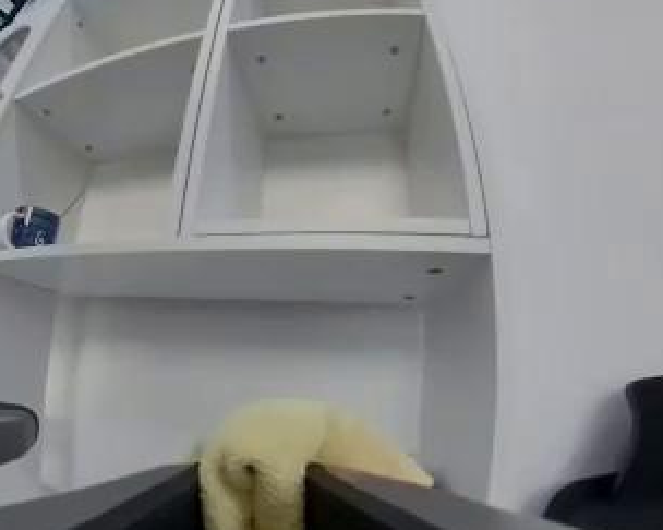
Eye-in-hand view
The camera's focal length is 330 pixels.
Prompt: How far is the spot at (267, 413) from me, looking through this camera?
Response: 0.098 m.

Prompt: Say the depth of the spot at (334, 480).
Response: 0.082 m.

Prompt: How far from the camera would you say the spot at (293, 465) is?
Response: 0.088 m.

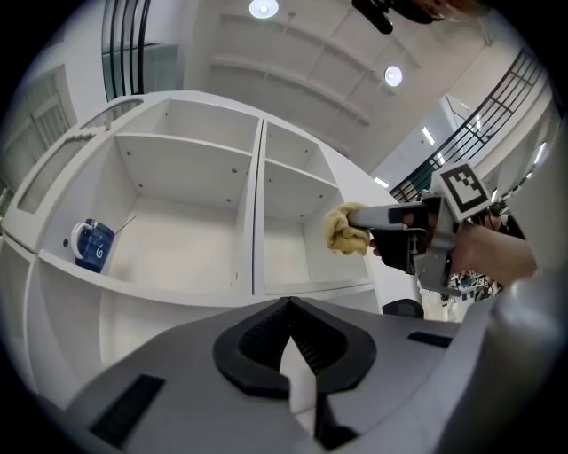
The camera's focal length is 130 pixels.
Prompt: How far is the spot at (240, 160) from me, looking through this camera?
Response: 0.310 m.

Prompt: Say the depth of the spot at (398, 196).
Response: 3.153 m.

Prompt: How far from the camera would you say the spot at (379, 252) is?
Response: 0.192 m.

